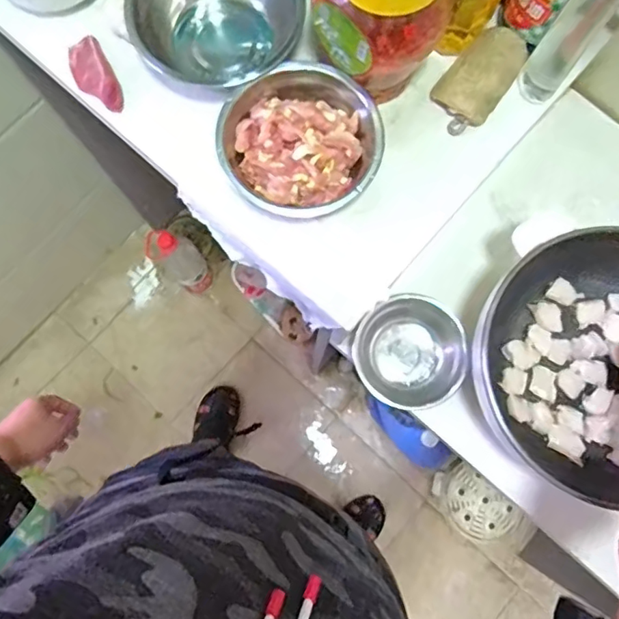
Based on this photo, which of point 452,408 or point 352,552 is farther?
point 452,408

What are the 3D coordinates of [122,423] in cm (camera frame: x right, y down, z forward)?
(-45.3, 27.7, 131.0)

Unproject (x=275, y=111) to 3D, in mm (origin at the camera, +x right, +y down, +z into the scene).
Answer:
(-31, -179, 490)

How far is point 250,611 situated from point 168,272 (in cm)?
112.6

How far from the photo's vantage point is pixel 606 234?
1.783 ft

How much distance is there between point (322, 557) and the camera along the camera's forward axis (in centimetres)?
35.3

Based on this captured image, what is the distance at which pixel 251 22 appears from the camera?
1.880 feet

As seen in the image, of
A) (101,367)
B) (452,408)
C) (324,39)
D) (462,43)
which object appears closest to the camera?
(324,39)

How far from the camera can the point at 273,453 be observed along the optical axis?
1.315 metres

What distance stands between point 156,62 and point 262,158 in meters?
0.157

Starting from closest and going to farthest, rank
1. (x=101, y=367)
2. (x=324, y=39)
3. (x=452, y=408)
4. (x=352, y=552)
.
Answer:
1. (x=352, y=552)
2. (x=324, y=39)
3. (x=452, y=408)
4. (x=101, y=367)

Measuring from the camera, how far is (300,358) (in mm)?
1333

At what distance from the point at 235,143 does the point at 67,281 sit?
0.948 metres

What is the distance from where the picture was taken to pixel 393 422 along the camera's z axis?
106.6 cm

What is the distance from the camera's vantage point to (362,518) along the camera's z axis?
1.220 metres

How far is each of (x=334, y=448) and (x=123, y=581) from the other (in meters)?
1.070

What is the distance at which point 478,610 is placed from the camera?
119.3 cm

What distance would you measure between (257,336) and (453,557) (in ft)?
2.242

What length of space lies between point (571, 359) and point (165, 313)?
990 millimetres

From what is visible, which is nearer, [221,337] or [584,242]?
[584,242]

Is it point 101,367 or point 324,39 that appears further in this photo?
point 101,367

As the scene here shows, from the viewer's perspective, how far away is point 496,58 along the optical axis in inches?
20.88

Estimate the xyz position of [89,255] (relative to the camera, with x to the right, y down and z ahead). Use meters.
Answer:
(-0.526, -0.128, 1.295)
